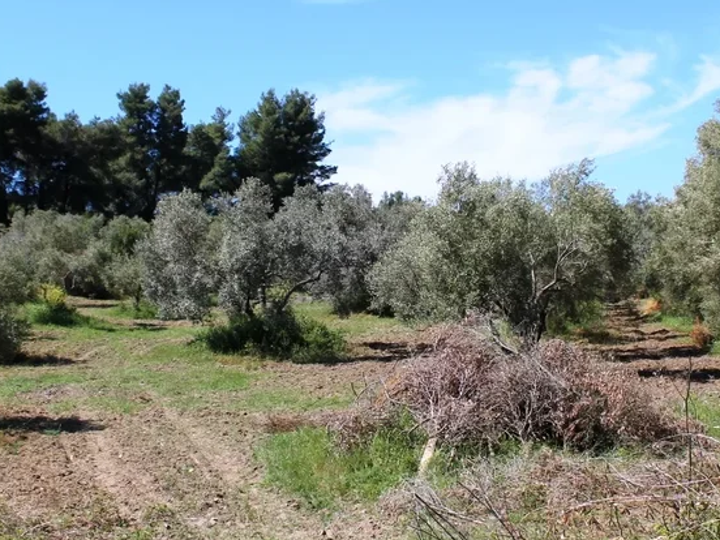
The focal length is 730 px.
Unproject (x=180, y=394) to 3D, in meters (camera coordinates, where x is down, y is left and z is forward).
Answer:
(3.00, 4.31, 18.02)

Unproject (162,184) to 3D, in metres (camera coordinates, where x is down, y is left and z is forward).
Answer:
(-7.46, 17.15, 64.58)

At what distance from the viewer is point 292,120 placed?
200 ft

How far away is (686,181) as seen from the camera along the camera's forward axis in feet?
80.6

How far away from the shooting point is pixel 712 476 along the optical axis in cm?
550

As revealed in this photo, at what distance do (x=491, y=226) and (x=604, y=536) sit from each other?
11882 millimetres

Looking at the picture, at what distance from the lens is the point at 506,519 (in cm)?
556

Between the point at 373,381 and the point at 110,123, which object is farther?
the point at 110,123

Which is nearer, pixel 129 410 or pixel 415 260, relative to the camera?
pixel 129 410

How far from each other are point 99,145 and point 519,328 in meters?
49.5

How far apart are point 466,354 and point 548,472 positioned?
334 centimetres

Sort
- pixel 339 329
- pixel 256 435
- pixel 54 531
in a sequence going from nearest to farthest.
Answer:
pixel 54 531 < pixel 256 435 < pixel 339 329

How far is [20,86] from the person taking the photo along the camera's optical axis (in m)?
54.4

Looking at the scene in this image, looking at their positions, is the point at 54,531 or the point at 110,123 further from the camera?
the point at 110,123

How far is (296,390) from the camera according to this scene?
18.3 metres

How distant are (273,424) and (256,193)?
1275 centimetres

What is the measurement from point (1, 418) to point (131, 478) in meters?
5.57

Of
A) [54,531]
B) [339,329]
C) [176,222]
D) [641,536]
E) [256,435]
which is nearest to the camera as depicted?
[641,536]

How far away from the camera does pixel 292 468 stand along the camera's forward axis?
10.7 m

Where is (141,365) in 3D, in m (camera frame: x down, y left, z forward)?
(2.94, 6.70, 23.00)

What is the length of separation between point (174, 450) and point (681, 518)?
369 inches

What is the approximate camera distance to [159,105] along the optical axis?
2523 inches

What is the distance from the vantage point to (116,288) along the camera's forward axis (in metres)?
40.2
